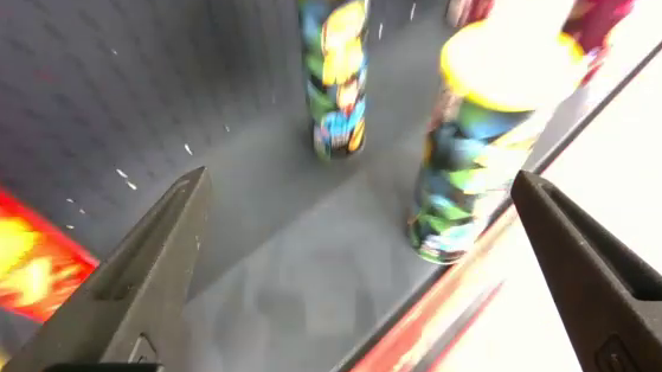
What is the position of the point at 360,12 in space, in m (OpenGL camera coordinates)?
(0.024, 0.142, -0.319)

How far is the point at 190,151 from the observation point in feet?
1.512

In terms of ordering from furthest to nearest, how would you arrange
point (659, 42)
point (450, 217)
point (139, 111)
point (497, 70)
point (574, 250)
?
point (659, 42) > point (139, 111) > point (450, 217) > point (497, 70) > point (574, 250)

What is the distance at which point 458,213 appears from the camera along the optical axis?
291mm

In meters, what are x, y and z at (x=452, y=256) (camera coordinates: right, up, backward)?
(0.111, -0.064, -0.345)

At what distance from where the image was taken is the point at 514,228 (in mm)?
383

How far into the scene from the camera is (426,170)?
28.8 centimetres

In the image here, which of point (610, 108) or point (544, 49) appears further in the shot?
point (610, 108)

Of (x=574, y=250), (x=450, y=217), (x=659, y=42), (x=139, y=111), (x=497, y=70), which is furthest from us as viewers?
(x=659, y=42)

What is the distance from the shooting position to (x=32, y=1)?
0.987 feet

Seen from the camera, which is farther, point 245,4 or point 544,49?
point 245,4

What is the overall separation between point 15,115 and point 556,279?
0.407 m

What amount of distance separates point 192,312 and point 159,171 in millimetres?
180

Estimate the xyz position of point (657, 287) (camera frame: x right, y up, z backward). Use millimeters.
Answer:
(68, -21, -78)

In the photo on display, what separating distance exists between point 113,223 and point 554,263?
1.443 feet

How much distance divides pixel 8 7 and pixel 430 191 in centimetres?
34.6

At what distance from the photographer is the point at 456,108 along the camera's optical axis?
0.225m

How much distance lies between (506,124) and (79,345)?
0.213m

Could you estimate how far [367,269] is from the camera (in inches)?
14.13

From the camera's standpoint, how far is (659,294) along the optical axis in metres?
0.077

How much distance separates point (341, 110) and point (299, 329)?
0.213 meters

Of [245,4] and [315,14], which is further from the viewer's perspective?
[245,4]

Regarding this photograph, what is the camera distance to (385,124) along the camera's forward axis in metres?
0.482
